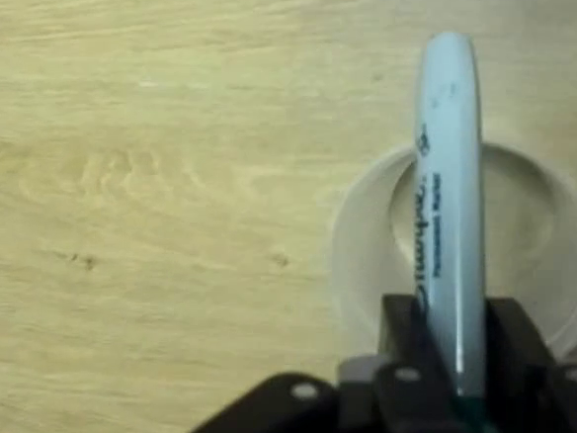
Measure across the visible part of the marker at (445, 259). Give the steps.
Real size ≈ 1.5 cm
Endpoints: (415, 261), (483, 257)
Size in pixels = √((483 − 415)² + (261 − 257)²) = 68 px
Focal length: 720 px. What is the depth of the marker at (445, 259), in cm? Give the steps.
Distance = focal length × real size / size in pixels = 720 × 1.5 / 68 = 15.9 cm
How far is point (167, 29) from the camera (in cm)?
37.3
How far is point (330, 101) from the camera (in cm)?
36.3
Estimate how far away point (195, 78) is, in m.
0.378
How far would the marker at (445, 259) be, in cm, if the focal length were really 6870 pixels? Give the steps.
Distance = focal length × real size / size in pixels = 6870 × 1.5 / 68 = 151.5 cm
